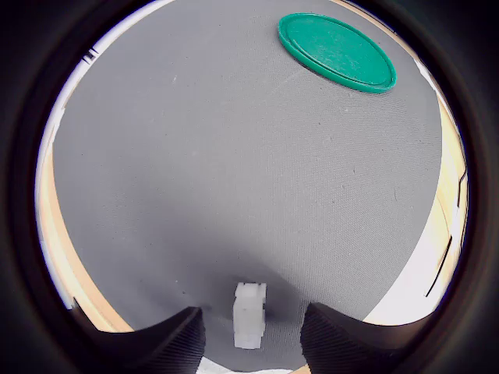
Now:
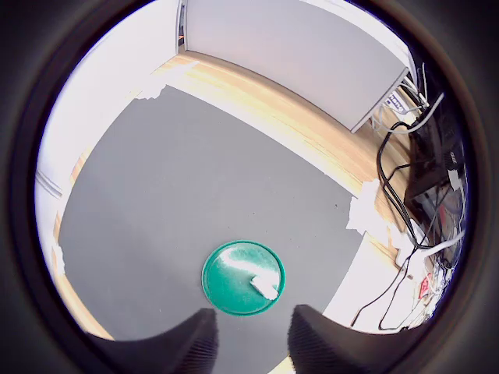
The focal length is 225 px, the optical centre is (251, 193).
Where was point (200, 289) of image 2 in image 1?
[272, 40]
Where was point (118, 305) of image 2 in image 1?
[97, 114]
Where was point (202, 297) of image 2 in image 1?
[274, 48]
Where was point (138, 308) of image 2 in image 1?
[129, 97]
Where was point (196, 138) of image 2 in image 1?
out of view
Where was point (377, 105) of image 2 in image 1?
out of view
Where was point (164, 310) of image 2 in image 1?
[184, 77]
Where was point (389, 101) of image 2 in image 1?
out of view
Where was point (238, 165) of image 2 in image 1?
out of view
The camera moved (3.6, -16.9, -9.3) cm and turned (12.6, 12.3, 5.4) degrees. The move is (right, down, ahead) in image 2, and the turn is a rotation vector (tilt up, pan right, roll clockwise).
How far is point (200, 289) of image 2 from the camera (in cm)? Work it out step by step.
Match in image 1: (272, 40)
Lens distortion: too large to triangulate
Depth by eye ≈ 20.5 cm
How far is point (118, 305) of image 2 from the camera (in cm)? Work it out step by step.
Match in image 1: (97, 114)
Lens distortion: too large to triangulate
Depth by eye ≈ 17.6 cm
